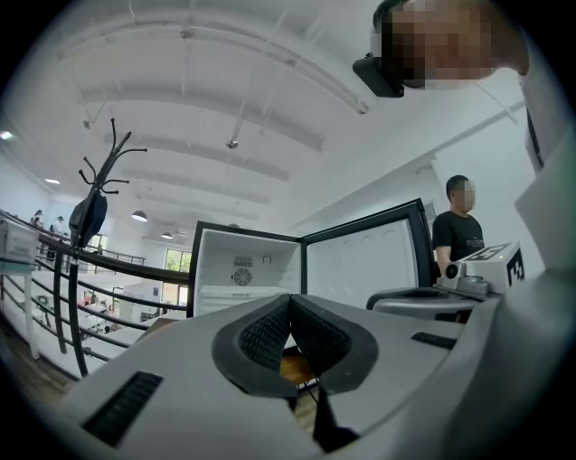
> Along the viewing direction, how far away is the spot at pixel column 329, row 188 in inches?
Close to 107.8 inches.
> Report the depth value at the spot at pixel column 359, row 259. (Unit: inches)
It's 14.8 inches away.
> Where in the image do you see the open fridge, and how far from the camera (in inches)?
column 225, row 260, 25.4 inches
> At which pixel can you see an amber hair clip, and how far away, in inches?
I don't see an amber hair clip.
